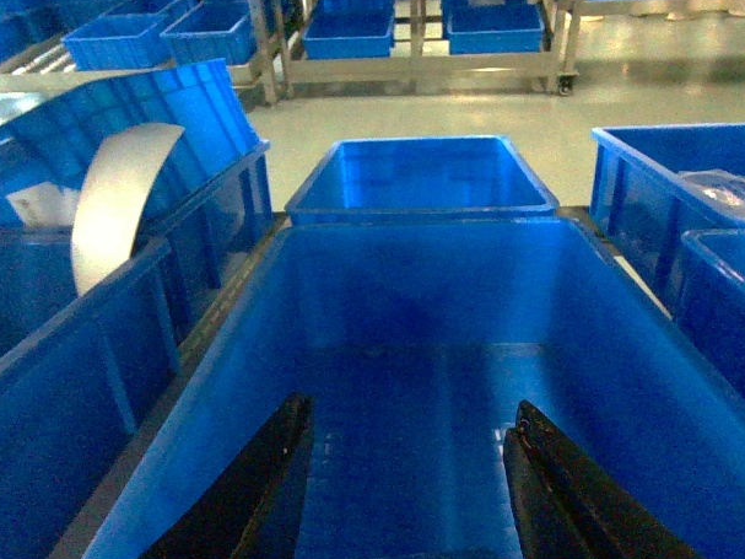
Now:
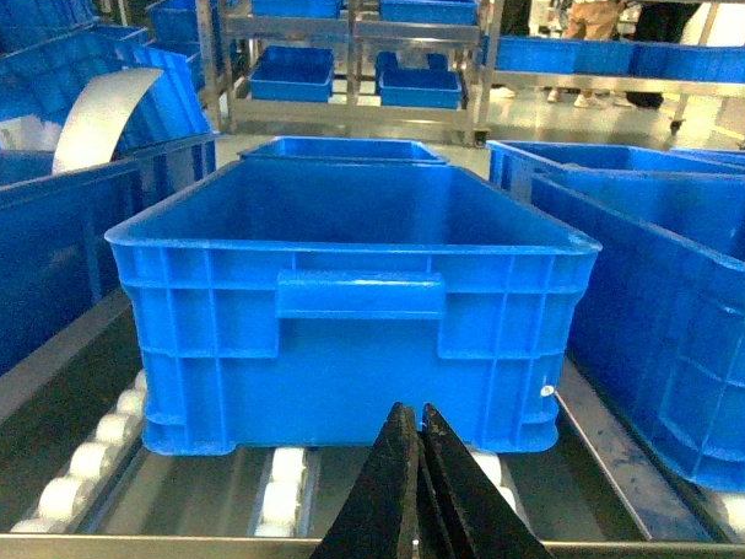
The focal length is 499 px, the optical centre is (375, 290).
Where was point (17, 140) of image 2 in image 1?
[38, 211]
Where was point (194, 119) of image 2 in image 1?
[238, 136]
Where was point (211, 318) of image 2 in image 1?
out of view
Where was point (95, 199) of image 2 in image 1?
[114, 318]
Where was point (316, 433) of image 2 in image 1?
out of view
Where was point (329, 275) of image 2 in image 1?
out of view
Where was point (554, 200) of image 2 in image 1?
[729, 300]
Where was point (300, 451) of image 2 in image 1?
out of view
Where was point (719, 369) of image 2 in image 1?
out of view
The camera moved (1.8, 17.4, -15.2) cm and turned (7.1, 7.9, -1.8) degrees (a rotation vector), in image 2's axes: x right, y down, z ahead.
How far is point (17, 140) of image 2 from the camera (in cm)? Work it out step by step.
Match in image 1: (38, 211)
Lens distortion: small
Corrected for the turn = (38, 211) rotated by (-7.1, -7.9, 1.8) degrees = (-65, 256)
Parallax in y = 256 − 140 = 116 px
Pixels from centre = 256 − 290 = -34 px
Depth = (focal length × move down − pixels from centre × move ahead) ÷ parallax = (499 × 17.4 − (-34) × (-15.2)) ÷ 116 = (8682.6 − 516.8) ÷ 116 = 8165.8 ÷ 116 = 70.4 cm
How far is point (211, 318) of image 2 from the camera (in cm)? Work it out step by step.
Match in image 1: out of view, so can't triangulate
Estimated depth ≈ 31.3 cm
